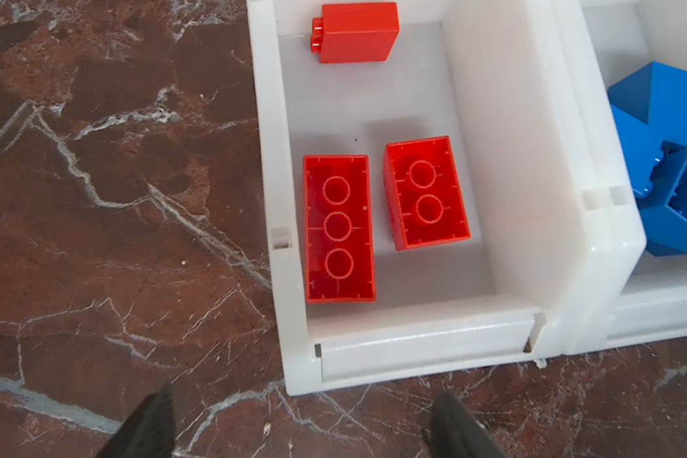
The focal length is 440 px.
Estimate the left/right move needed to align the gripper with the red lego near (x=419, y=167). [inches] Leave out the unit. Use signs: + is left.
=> -2.4
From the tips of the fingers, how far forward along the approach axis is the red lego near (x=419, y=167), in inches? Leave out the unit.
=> 5.3
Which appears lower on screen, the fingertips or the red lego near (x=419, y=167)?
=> the fingertips
